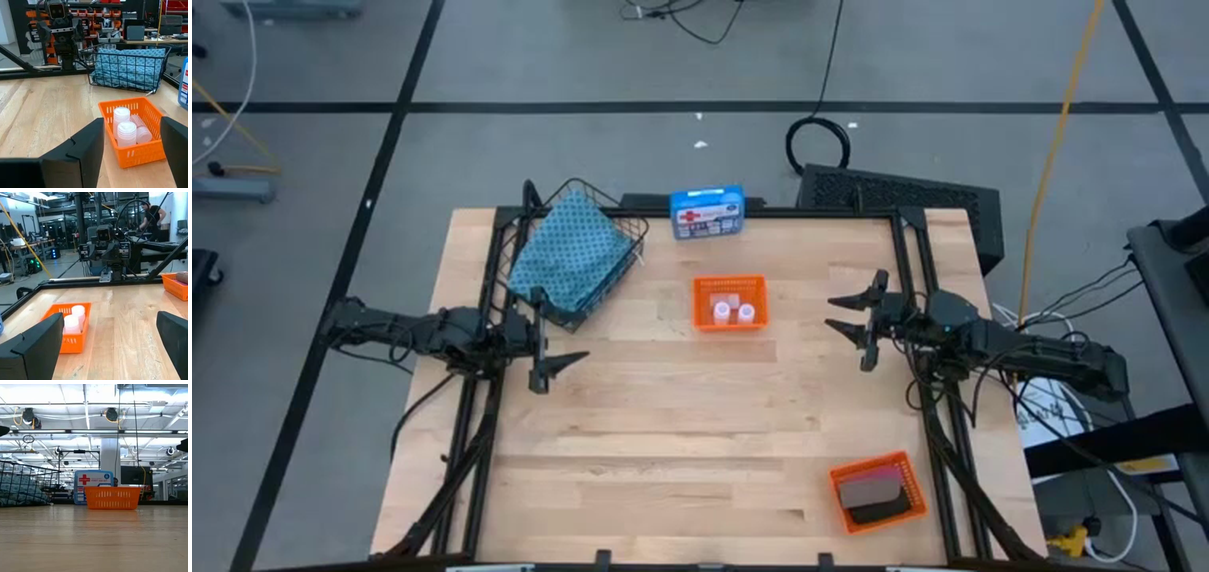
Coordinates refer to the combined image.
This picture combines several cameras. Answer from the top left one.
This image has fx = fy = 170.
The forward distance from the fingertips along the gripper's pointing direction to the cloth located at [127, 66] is seventeen inches.
